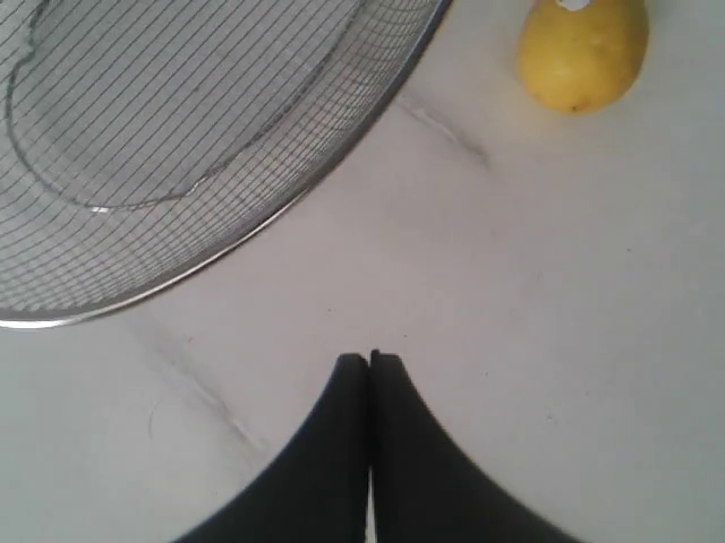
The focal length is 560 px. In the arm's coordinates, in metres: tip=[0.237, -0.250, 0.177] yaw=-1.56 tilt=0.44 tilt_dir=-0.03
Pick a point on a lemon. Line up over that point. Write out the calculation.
Lemon: at (582, 51)
Going straight down, the gripper lands at: (356, 334)
Error right in the picture ≈ 0.092 m
Error up in the picture ≈ 0.123 m
Picture right, in the arm's axes = (cos(yaw), sin(yaw)) = (cos(-1.56), sin(-1.56)) = (0.011, -1.000)
Picture up, in the arm's axes = (-sin(yaw), cos(yaw)) = (1.000, 0.011)
Move = error right × picture right + error up × picture up = 0.092 × (0.011, -1.000) + 0.123 × (1.000, 0.011) = (0.124, -0.091) m
New position = tip + move = (0.237, -0.250) + (0.124, -0.091) = (0.361, -0.341) m
Distance to move = √(0.124² + (-0.091)²) = 0.154 m
Lined up before moving (within 0.02 m)? 0.154 ≥ 0.02, so no
